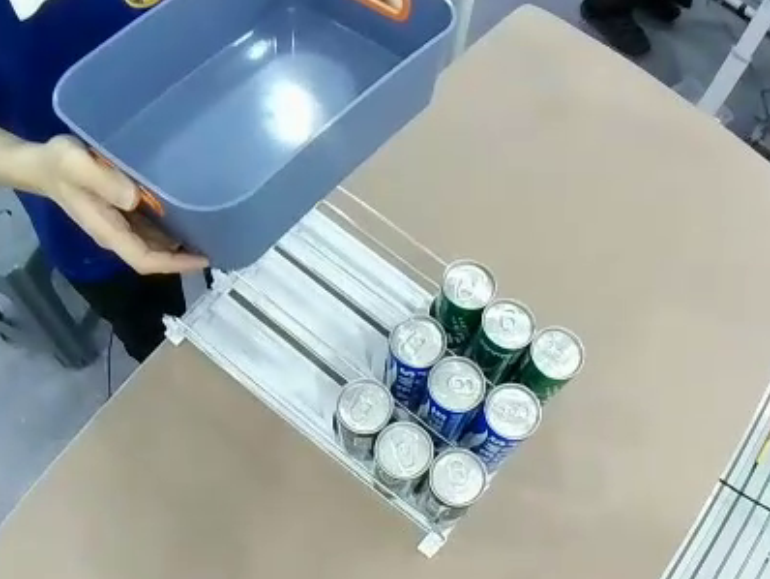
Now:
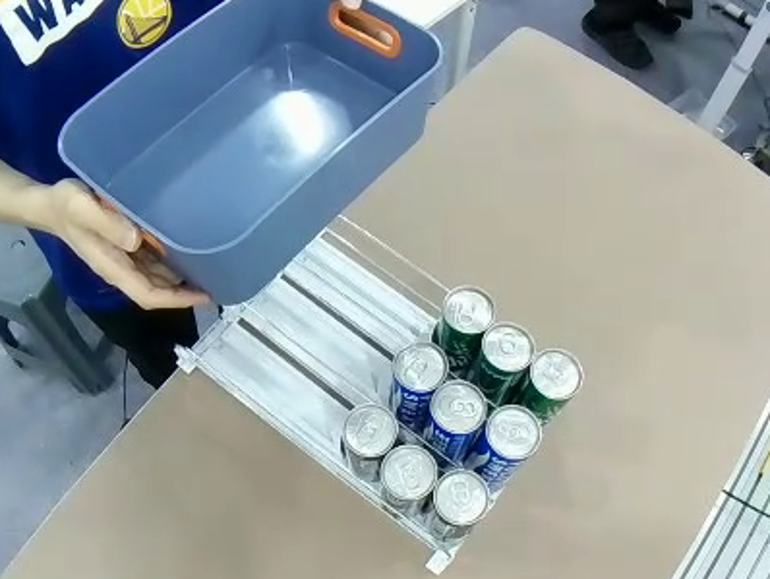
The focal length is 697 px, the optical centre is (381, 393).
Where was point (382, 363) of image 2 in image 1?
[376, 338]
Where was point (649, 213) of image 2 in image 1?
[650, 196]
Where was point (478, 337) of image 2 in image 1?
[478, 313]
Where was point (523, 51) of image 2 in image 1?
[525, 28]
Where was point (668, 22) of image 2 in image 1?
[667, 10]
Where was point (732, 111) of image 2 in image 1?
[729, 101]
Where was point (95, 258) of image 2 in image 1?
[88, 219]
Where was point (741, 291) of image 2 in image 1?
[742, 277]
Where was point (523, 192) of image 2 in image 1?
[523, 170]
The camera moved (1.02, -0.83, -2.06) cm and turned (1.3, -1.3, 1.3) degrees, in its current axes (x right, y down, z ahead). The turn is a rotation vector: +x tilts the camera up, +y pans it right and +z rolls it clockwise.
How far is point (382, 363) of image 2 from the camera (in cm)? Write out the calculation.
Same point in image 1: (376, 338)
Lens distortion: small
With the camera's turn undone = (376, 338) rotated by (-1.3, 1.3, -1.3) degrees = (391, 354)
Parallax in x = 391 - 382 = 9 px, too small to triangulate
Depth ≈ 78.8 cm
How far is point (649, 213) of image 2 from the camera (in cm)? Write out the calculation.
Same point in image 1: (650, 196)
Lens distortion: too large to triangulate
Depth ≈ 87.5 cm
